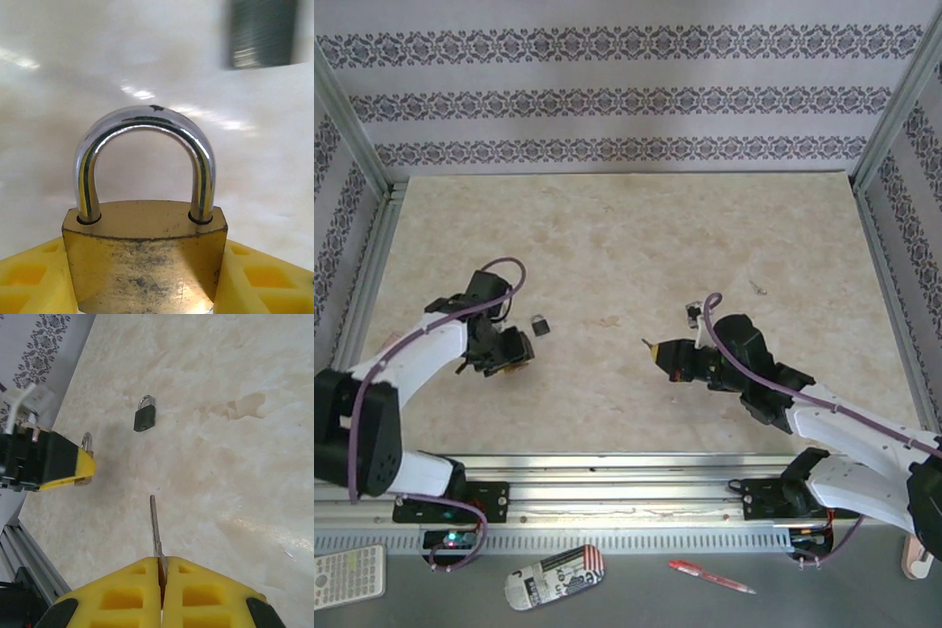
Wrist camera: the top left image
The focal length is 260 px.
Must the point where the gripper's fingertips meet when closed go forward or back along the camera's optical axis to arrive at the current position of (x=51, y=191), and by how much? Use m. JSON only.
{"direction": "forward", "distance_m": 0.022}

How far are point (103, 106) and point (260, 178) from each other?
0.095m

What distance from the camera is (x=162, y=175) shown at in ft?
0.422

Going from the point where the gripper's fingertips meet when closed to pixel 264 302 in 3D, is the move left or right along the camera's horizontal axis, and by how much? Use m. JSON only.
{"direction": "right", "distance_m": 0.028}

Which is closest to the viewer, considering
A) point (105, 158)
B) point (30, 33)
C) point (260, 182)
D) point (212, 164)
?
point (212, 164)

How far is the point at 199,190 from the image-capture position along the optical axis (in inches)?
2.86

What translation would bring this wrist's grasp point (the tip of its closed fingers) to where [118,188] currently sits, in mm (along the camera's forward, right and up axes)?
(31, -15, 20)

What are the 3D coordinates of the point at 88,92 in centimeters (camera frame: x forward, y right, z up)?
(10.6, -2.9, 2.7)

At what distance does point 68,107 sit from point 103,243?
0.063 meters

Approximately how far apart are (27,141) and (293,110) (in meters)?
0.132

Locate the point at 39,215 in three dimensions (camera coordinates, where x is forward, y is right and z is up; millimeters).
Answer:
(117, -55, -27)

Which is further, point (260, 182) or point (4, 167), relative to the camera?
point (260, 182)

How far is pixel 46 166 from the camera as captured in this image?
11.1cm

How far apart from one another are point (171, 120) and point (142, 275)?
4.3 cm

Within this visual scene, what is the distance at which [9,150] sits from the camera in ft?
0.342

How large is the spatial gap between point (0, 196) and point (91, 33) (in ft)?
0.262

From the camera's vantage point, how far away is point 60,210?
0.119m

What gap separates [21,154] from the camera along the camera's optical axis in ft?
0.348

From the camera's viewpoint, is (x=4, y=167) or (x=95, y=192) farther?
(x=4, y=167)

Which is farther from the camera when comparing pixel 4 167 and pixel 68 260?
pixel 4 167

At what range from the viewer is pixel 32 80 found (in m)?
0.098

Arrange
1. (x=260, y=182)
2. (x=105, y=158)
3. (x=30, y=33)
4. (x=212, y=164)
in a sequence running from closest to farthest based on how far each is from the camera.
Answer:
(x=212, y=164) < (x=30, y=33) < (x=105, y=158) < (x=260, y=182)

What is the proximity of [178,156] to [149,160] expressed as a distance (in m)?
0.015

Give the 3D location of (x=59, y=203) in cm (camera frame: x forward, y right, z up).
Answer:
(11.8, -4.6, -2.2)

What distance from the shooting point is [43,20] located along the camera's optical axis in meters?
0.093

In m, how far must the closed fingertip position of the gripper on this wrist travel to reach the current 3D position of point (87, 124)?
0.058

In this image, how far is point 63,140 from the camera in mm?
109
